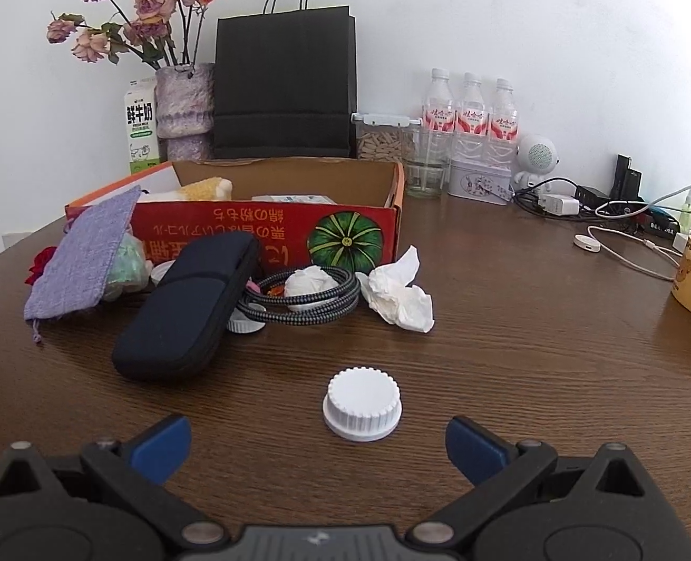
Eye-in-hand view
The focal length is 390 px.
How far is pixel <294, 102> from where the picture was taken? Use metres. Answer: 0.643 m
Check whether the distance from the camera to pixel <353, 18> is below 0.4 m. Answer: no
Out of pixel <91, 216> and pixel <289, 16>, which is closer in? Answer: pixel <91, 216>
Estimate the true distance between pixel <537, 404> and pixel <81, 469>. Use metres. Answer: 0.232 m
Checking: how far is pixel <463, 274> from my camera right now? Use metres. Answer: 0.367 m
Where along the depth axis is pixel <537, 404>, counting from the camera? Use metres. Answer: 0.211 m
